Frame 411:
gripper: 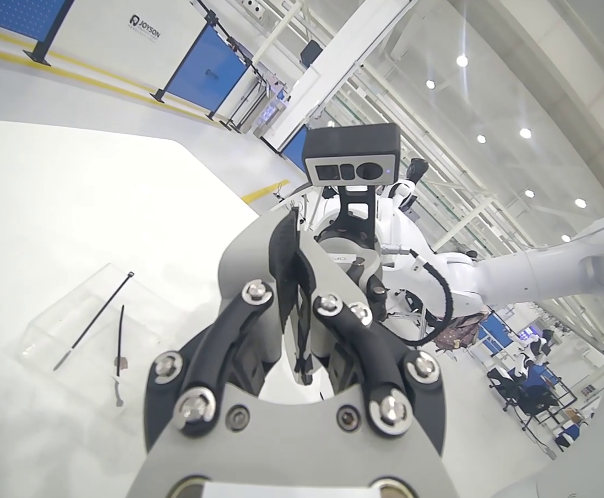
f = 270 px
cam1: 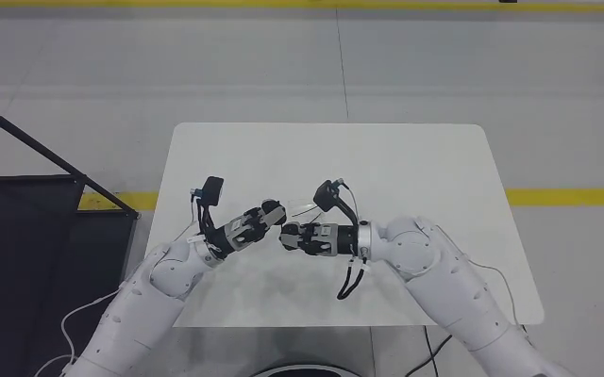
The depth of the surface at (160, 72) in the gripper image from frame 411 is 2.54m.
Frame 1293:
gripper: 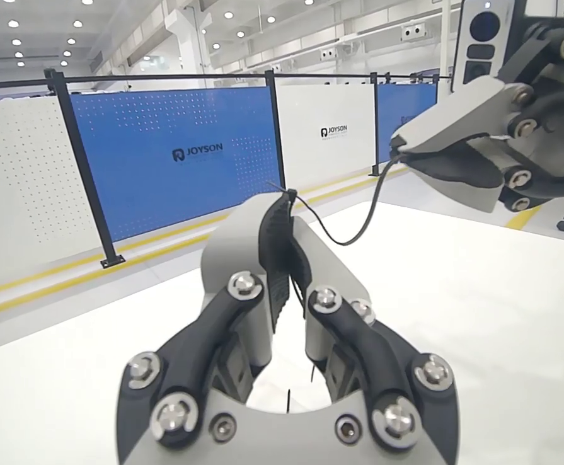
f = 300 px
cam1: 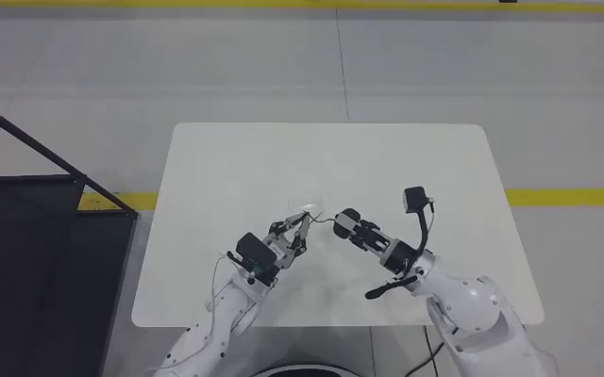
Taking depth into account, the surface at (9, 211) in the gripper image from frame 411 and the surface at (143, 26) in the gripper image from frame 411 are 2.77m apart.
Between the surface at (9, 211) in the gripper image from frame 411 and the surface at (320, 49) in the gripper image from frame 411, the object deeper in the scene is the surface at (320, 49) in the gripper image from frame 411.
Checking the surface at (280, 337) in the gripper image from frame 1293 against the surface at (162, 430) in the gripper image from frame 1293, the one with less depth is the surface at (162, 430) in the gripper image from frame 1293.
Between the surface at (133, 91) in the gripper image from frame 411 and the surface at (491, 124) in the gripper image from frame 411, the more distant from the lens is the surface at (491, 124) in the gripper image from frame 411.
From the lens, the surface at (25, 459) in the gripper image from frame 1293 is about 0.24m away.
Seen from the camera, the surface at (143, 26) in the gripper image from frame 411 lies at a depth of 2.00m.
